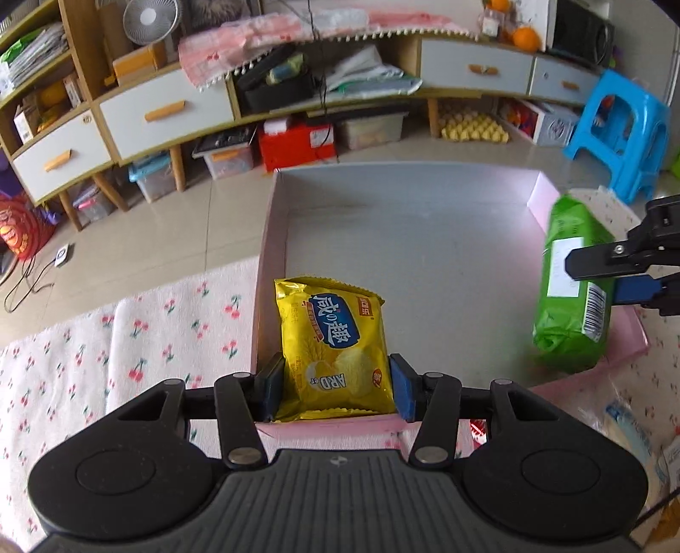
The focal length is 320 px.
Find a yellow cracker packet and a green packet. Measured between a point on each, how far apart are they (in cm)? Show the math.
Yellow cracker packet: pixel (336, 373), depth ≈ 13.1 cm
Green packet: pixel (572, 317), depth ≈ 14.0 cm
Gap across the image ≈ 13.3 cm
Depth gap = 14.0 - 13.1 = 0.9 cm
Straight-line distance = √(gap across the image² + depth gap²) = √(13.3² + 0.9²) = 13.3 cm
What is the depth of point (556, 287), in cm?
15.5
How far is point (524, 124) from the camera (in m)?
1.01
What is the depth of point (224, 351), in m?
0.20
